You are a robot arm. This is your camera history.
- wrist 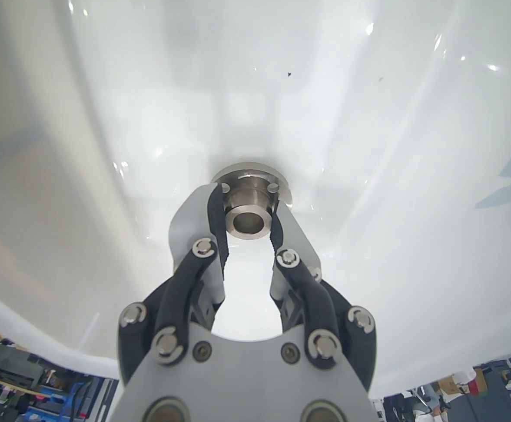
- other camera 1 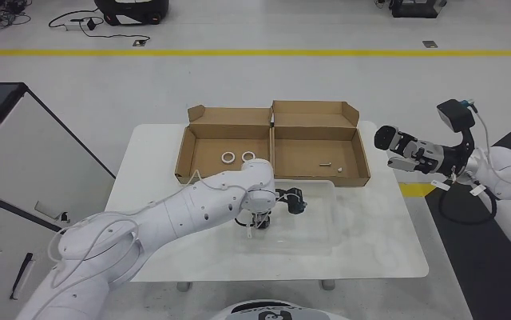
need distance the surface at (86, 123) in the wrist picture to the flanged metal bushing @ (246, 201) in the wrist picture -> 0.104 m
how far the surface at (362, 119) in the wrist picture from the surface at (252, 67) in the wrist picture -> 0.065 m
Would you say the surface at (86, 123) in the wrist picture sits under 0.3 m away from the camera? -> yes
